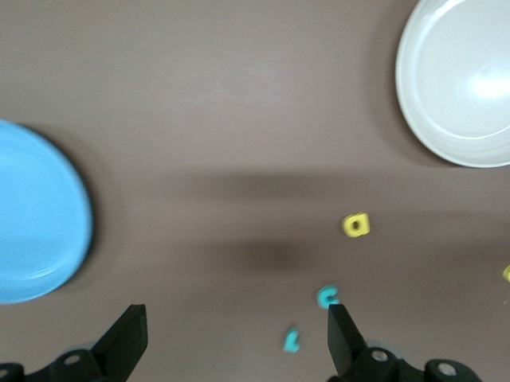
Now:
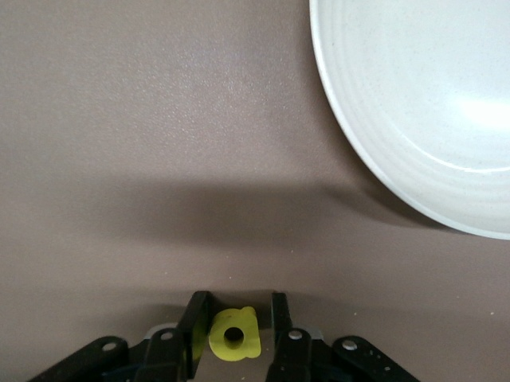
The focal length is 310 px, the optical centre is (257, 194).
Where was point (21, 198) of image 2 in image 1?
[269, 173]
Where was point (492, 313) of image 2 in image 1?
[488, 205]
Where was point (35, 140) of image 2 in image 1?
[275, 147]
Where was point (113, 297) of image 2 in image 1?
[310, 213]
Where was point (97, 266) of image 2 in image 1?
[303, 200]
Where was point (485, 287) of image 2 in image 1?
[484, 192]
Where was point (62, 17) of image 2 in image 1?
[284, 93]
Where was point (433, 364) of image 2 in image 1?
[460, 233]
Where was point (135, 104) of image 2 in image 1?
[316, 126]
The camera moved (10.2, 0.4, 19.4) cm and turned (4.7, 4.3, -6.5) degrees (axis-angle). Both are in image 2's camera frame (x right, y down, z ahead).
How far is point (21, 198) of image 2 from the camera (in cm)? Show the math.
Same point in image 1: (269, 173)
Lens distortion: small
With the camera's turn undone = (269, 173) rotated by (-4.7, -4.3, 6.5) degrees = (247, 199)
Parallax in x = 247 - 21 = 226 px
Pixels from centre = 247 - 257 = -10 px
Depth = (focal length * move right - pixels from centre * move ahead) / parallax = (310 * 10.2 - (-10) * 19.4) / 226 = (3162 - (-194)) / 226 = 3356 / 226 = 14.8 cm
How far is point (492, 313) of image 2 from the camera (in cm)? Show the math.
Same point in image 1: (488, 205)
Lens distortion: small
With the camera's turn undone = (488, 205) rotated by (-4.7, -4.3, 6.5) degrees = (452, 253)
Parallax in y = 253 - 313 = -60 px
Pixels from centre = 253 - 194 = 59 px
Depth = (focal length * move down - pixels from centre * move ahead) / parallax = (310 * 0.4 - 59 * 19.4) / (-60) = (124 - 1144.6) / (-60) = -1020.6 / (-60) = 17.0 cm
